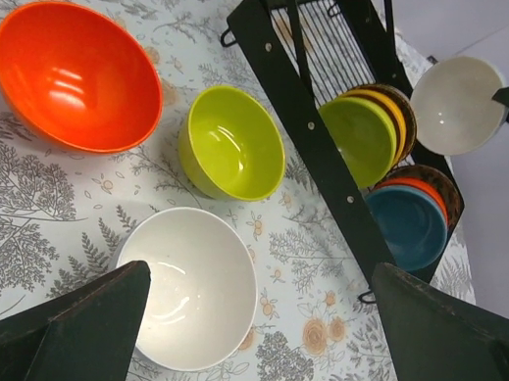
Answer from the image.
[request] How far should the end effector advance along its axis to be level with the yellow-green bowl at x=230, y=152, in mm? Roughly is fine. Write numbers in words.
[reply] two hundred thirty-two millimetres
[request] By how much should the gripper move forward to bring its tips level with the blue bowl at x=410, y=218, in mm? Roughly is fine. Write numbers in words.
[reply] two hundred thirty-seven millimetres
[request] sideways offset the white bowl at x=198, y=316 vs gripper
Use mm. Roughly is fine. Write numbers in words.
[reply] left fifty-four millimetres
[request] camera to the white bowl at x=198, y=316 distance pls
Use mm. Roughly is fine. Write numbers in words.
[reply] three hundred twenty-six millimetres
[request] Compute the lateral displacement of the blue bowl at x=410, y=218 from the center of the fingertips. Use mm. Roughly is fine. Write numbers in words.
[reply] right one hundred eighty-six millimetres
[request] Measure the sideways offset of the yellow-green bowl at x=230, y=152 from the jaws. Use mm. Roughly is fine. Write numbers in words.
[reply] left thirty-four millimetres
